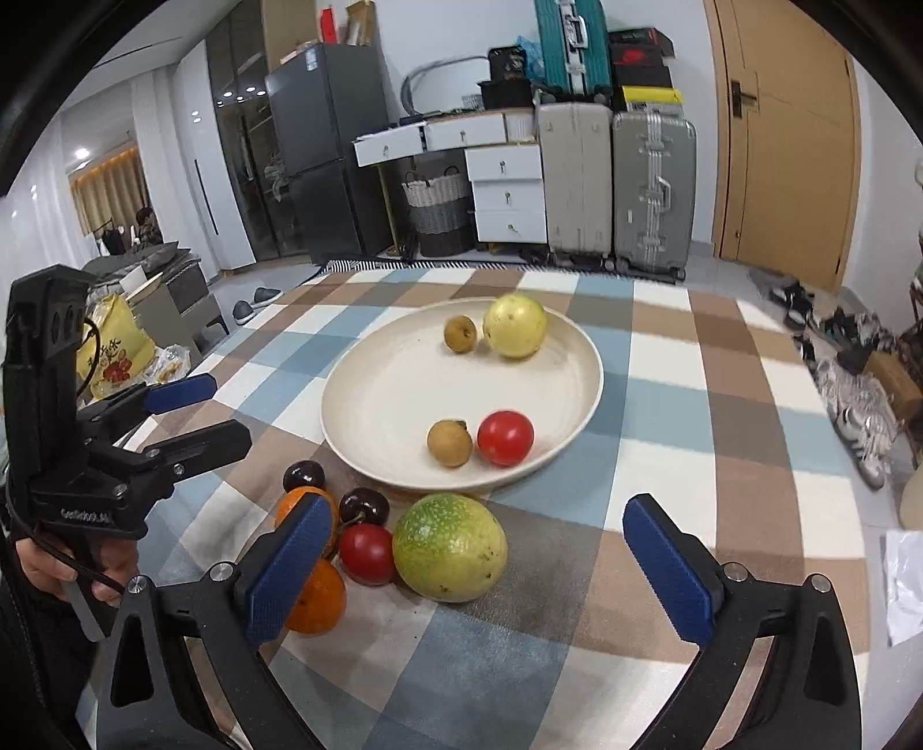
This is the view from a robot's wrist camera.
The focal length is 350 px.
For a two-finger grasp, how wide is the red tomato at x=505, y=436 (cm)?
about 3.6 centimeters
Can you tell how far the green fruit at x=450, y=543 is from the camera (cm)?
about 15.3 centimeters
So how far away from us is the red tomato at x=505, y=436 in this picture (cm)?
about 22.3 centimeters
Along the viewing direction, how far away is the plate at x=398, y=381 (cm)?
about 32.7 centimeters
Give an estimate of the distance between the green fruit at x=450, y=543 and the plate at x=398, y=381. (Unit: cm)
about 20.2 centimeters
